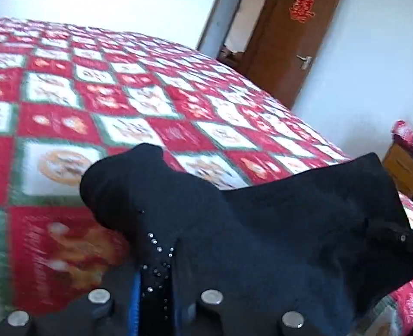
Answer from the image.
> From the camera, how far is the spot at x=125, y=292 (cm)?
Approx. 7.5 cm
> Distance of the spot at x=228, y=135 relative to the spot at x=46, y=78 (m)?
Approx. 0.323 m
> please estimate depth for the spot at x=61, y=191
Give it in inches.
Approx. 7.1 in
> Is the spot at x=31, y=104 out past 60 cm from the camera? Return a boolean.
False
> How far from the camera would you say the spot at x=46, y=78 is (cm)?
Approx. 36.3 cm
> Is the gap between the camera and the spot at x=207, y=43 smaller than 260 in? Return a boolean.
True
